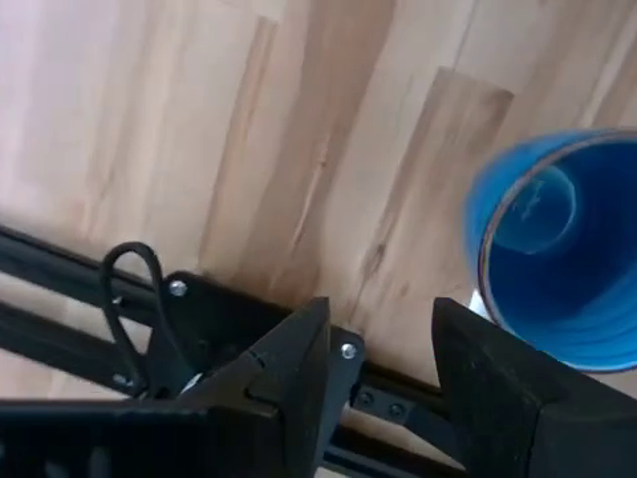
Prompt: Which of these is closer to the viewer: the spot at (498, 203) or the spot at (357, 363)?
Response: The spot at (498, 203) is closer.

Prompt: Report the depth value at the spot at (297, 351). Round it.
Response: It's roughly 0.07 m from the lens.

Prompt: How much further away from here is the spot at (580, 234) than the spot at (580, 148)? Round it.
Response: The spot at (580, 234) sits 0.10 m further back.

